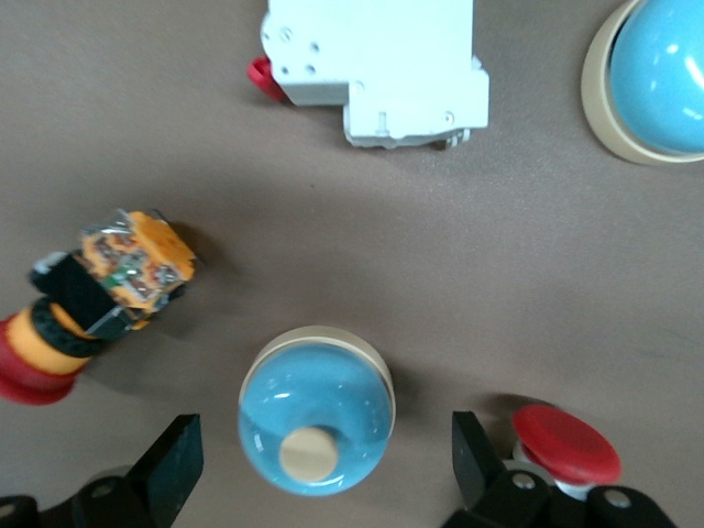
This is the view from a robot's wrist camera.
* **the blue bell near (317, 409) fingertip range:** 2.1cm
